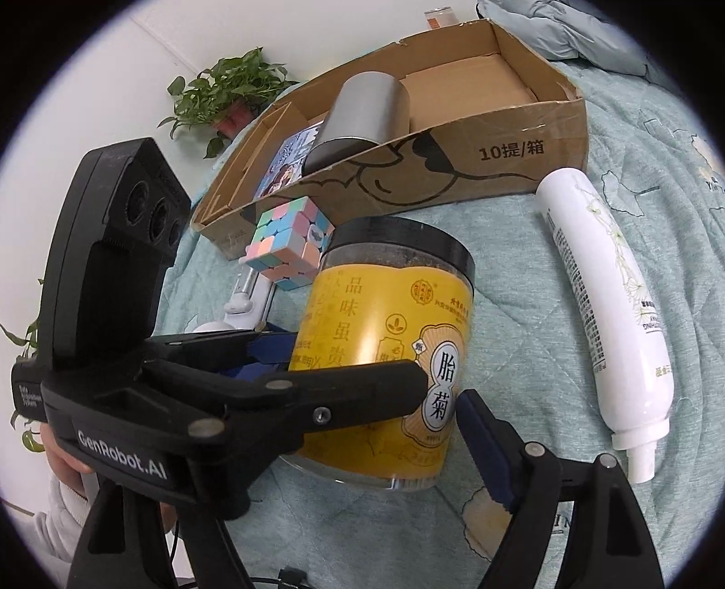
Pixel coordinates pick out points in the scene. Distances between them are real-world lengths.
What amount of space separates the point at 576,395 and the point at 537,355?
0.108 ft

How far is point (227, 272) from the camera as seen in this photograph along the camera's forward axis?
35.2 centimetres

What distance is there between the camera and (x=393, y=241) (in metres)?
0.116

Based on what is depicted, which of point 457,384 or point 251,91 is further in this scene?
point 251,91

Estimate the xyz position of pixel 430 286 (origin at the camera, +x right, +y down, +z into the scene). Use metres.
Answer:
(0.028, -0.003, 0.111)

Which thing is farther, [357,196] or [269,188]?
[269,188]

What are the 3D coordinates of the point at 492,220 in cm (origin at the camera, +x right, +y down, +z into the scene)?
(9.2, -5.3, 17.7)

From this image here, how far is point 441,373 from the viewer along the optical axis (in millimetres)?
103

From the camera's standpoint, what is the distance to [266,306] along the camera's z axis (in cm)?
26.1

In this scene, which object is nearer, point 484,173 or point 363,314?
point 363,314

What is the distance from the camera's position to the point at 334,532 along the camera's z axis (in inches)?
5.05

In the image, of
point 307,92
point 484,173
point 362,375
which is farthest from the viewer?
point 307,92

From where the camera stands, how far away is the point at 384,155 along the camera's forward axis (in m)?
0.168

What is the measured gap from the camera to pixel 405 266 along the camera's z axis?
112mm

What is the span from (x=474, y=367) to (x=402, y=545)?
4.53 inches

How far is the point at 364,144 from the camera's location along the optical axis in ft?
0.584

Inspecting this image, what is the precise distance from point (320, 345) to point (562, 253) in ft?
0.441

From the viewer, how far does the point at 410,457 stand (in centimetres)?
8.7

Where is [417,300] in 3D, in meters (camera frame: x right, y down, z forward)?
(0.022, 0.002, 0.108)

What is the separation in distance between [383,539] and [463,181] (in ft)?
0.773

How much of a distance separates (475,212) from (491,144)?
0.056 meters

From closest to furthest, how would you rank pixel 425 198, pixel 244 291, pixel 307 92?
pixel 425 198
pixel 244 291
pixel 307 92

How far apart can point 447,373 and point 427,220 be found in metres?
0.132
